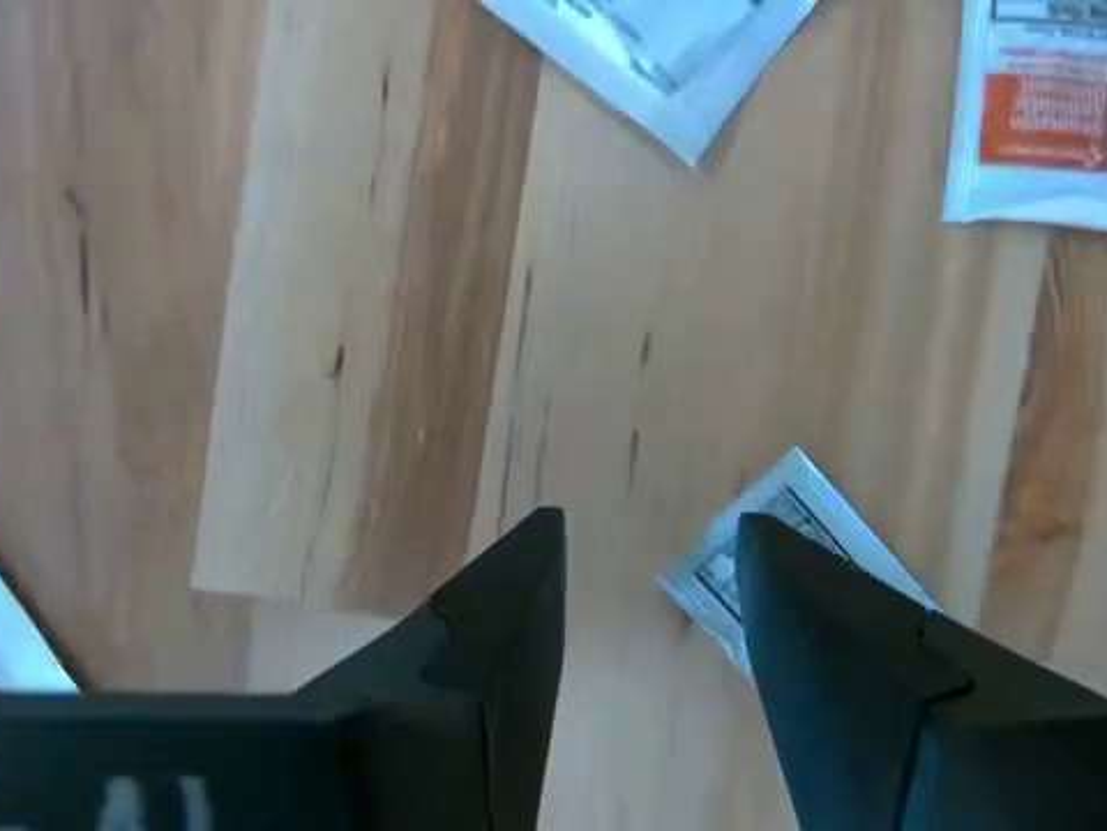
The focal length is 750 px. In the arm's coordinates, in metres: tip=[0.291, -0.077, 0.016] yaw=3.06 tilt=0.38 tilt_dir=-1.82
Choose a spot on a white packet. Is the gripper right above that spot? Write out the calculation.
White packet: at (1057, 54)
Spot straight below the gripper: (651, 535)
Offset right in the picture ≈ 0.069 m
Offset up in the picture ≈ 0.081 m
Picture right, in the arm's axes = (cos(yaw), sin(yaw)) = (cos(3.06), sin(3.06)) = (-0.997, 0.082)
Picture up, in the arm's axes = (-sin(yaw), cos(yaw)) = (-0.082, -0.997)
Move = offset right * picture right + offset up * picture up = 0.069 * (-0.997, 0.082) + 0.081 * (-0.082, -0.997) = (-0.075, -0.075) m
New position = tip + move = (0.291, -0.077) + (-0.075, -0.075) = (0.216, -0.152) m
Length of the move = sqrt((-0.075)^2 + (-0.075)^2) = 0.106 m
Lined up (within 0.02 m)? 0.106 >= 0.02, so no
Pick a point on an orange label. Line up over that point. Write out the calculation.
Orange label: at (1045, 114)
Spot straight below the gripper: (651, 535)
Offset right in the picture ≈ 0.066 m
Offset up in the picture ≈ 0.071 m
Picture right, in the arm's axes = (cos(yaw), sin(yaw)) = (cos(3.06), sin(3.06)) = (-0.997, 0.082)
Picture up, in the arm's axes = (-sin(yaw), cos(yaw)) = (-0.082, -0.997)
Move = offset right * picture right + offset up * picture up = 0.066 * (-0.997, 0.082) + 0.071 * (-0.082, -0.997) = (-0.072, -0.065) m
New position = tip + move = (0.291, -0.077) + (-0.072, -0.065) = (0.219, -0.142) m
Length of the move = sqrt((-0.072)^2 + (-0.065)^2) = 0.097 m
Lined up before the move (within 0.02 m)? 0.097 >= 0.02, so no
